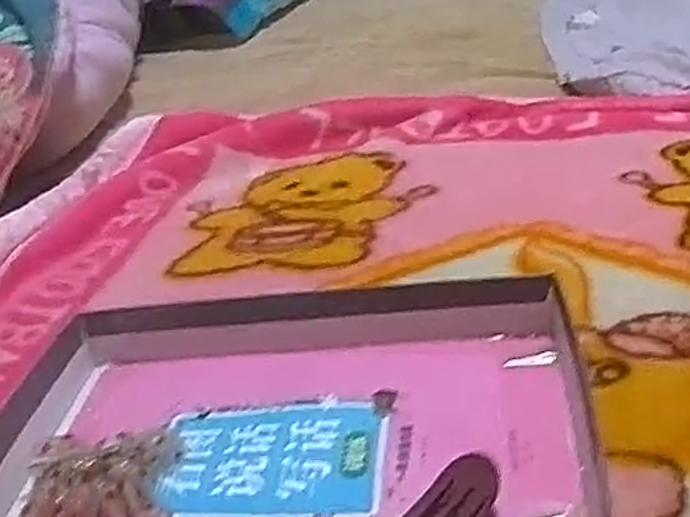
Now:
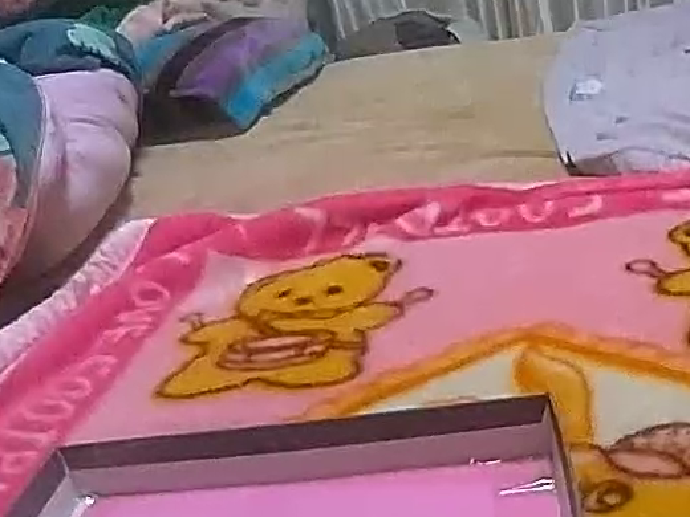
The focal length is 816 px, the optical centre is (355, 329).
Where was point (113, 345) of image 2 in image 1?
[122, 229]
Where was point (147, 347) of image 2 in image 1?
[157, 232]
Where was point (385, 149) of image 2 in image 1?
[385, 63]
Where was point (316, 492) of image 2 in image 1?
[331, 359]
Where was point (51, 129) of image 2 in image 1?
[64, 25]
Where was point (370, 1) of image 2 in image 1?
out of view
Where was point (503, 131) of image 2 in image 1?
[500, 53]
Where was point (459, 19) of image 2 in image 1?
out of view
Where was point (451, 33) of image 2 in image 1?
out of view
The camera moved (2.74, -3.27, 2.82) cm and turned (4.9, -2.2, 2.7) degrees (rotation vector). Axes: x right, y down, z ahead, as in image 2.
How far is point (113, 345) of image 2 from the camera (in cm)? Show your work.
In image 1: (122, 229)
Lens distortion: too large to triangulate
Depth ≈ 68.7 cm
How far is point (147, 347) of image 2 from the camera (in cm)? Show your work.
In image 1: (157, 232)
Lens distortion: small
Without the rotation = (157, 232) rotated by (-4.9, 2.2, -2.7) degrees = (188, 311)
Parallax in x = 188 − 147 = 41 px
Pixels from centre = 188 − 355 = -167 px
Depth = (focal length × move right − pixels from centre × move ahead) / parallax = (816 × 2.74 − (-167) × 2.82) / 41 = (2235.84 − (-470.94)) / 41 = 2706.78 / 41 = 66.0 cm
